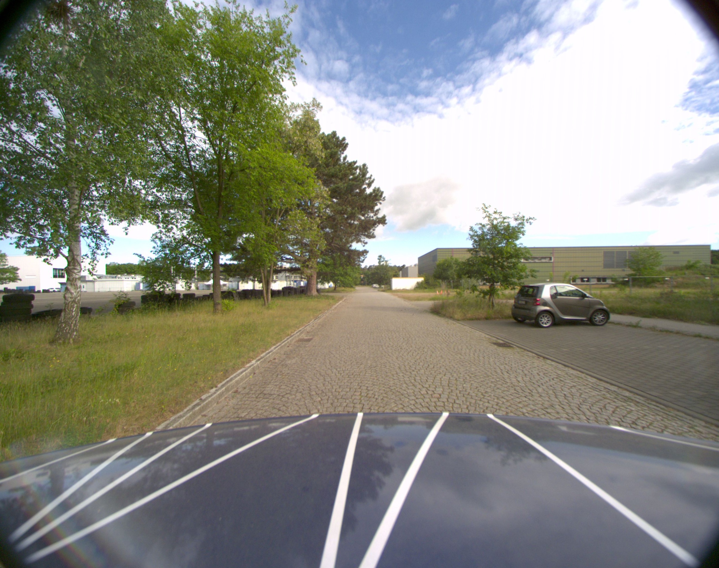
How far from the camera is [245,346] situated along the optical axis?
5993 mm

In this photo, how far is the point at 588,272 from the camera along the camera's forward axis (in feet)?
207

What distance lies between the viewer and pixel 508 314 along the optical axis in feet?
37.5

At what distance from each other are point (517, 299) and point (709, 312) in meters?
6.30

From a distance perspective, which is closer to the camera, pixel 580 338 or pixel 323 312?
pixel 580 338

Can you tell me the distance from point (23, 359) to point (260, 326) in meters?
4.84

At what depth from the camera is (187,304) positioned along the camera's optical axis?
12178 mm

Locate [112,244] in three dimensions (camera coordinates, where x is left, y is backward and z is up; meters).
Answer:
(8.02, -8.14, 1.36)

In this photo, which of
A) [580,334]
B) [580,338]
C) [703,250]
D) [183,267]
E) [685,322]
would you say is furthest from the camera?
[703,250]

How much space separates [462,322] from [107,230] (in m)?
11.6

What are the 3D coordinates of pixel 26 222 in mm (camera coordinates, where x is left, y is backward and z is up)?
(6579, -4961, 1257)

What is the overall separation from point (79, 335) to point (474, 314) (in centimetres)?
1300

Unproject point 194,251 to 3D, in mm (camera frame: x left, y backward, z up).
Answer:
(7204, -10918, 1513)

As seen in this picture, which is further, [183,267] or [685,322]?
[183,267]

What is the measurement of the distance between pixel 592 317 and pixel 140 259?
18.6 m

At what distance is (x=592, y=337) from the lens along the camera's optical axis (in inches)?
305

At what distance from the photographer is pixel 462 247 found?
63469 mm

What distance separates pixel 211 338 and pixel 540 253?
75.3 metres

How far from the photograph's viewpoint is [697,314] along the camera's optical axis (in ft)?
28.9

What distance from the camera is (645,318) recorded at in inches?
395

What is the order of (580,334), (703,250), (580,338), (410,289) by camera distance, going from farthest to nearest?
(703,250) → (410,289) → (580,334) → (580,338)

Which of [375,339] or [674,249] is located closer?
[375,339]

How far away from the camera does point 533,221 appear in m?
11.7
